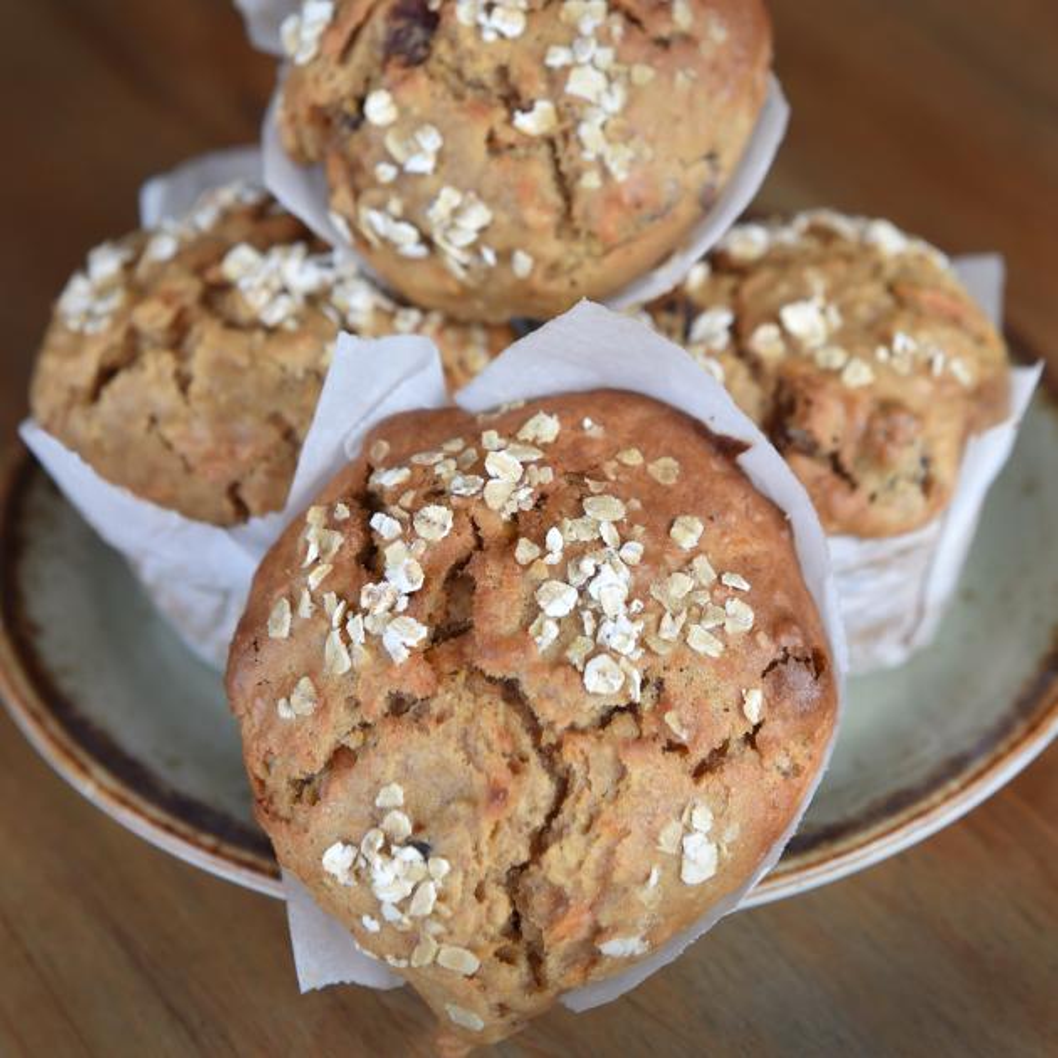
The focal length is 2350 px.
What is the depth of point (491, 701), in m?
0.301
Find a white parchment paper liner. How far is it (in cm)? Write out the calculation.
Pixel: (593, 368)
Edges: (397, 983), (659, 338)
Size in the image = √((659 − 397)² + (983 − 338)²) = 696 px
Real size ≈ 9.6 cm
Depth = focal length × real size ÷ size in the image = 2350 × 9.6 ÷ 696 = 32.4 cm
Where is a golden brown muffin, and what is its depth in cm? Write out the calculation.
Pixel: (215, 355)
Edges: (34, 412), (508, 328)
Size in the image = √((508 − 34)² + (412 − 328)²) = 481 px
Real size ≈ 7.3 cm
Depth = focal length × real size ÷ size in the image = 2350 × 7.3 ÷ 481 = 35.7 cm
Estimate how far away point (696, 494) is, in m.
0.316
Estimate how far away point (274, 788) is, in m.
0.309
